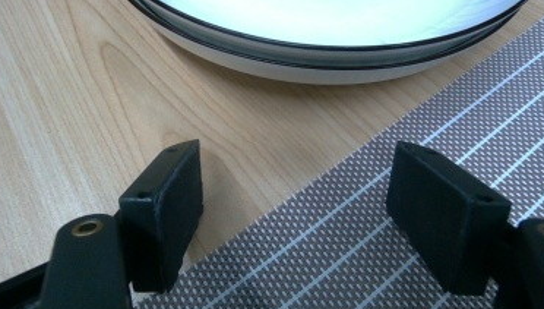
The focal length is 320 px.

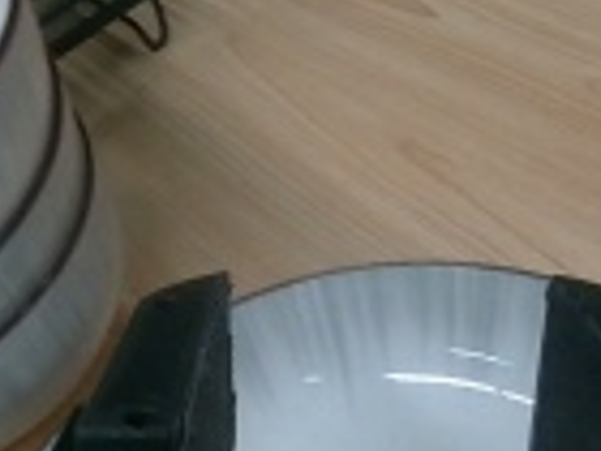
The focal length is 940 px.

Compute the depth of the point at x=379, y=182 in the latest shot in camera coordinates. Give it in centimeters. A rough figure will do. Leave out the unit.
29
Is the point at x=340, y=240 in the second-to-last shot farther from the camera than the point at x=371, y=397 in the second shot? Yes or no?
No.
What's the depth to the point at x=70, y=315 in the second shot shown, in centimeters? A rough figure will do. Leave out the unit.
21
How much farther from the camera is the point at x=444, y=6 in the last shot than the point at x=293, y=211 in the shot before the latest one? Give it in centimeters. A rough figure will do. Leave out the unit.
24
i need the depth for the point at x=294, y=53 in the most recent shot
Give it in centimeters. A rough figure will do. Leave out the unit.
34
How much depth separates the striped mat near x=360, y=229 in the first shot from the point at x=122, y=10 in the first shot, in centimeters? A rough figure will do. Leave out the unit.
5
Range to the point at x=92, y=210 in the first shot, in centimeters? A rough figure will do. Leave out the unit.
10
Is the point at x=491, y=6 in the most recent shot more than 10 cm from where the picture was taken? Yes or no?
Yes.
